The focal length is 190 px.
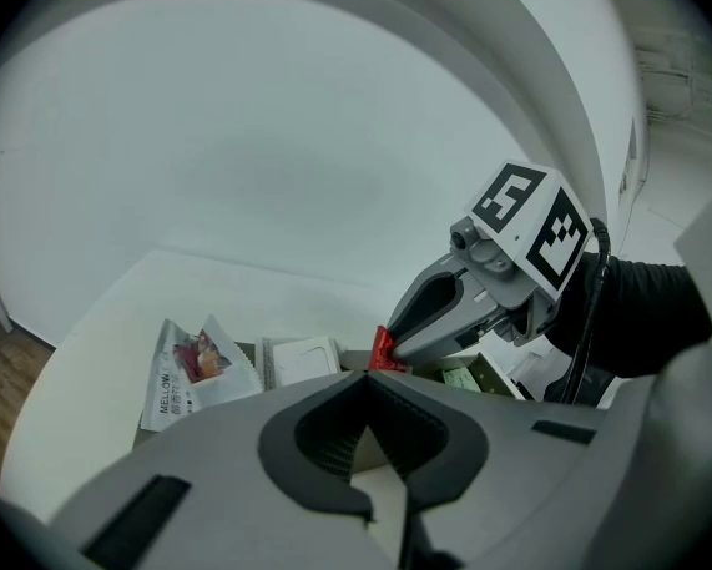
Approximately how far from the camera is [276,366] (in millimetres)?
140

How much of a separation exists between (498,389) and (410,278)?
0.351 metres

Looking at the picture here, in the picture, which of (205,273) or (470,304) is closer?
(470,304)

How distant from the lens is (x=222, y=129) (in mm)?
234

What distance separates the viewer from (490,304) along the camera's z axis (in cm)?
11.2

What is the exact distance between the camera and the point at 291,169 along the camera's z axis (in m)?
0.309

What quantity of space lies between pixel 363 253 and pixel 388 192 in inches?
5.99

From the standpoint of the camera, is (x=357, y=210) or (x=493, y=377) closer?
(x=493, y=377)

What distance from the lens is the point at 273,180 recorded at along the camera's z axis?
12.26 inches

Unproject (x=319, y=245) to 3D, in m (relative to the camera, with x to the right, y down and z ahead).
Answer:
(-0.080, -0.088, 0.407)

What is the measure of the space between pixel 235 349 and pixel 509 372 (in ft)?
7.000

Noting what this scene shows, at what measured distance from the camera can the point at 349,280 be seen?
477mm

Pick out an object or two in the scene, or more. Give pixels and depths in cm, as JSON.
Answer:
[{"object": "green packet", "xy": [466, 379], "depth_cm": 29.4}]

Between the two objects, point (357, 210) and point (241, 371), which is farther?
point (357, 210)

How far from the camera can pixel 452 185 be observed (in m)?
0.401

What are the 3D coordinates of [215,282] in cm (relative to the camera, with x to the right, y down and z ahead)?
(-25.6, -0.3, 30.0)

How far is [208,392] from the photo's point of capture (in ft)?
0.317

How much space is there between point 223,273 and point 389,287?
1.332 feet
